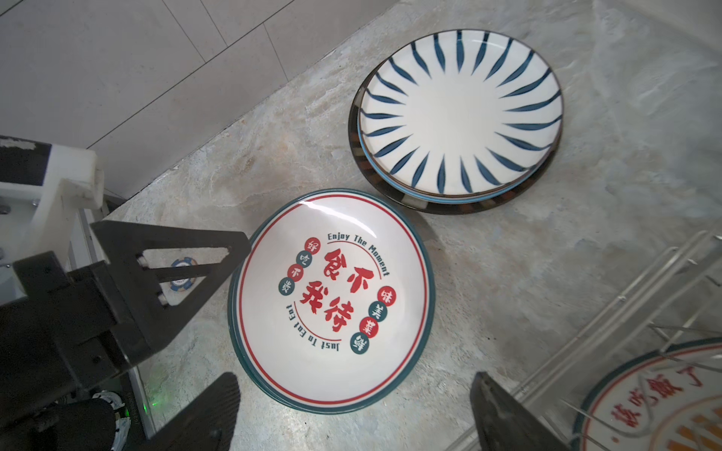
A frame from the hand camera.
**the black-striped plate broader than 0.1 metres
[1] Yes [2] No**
1

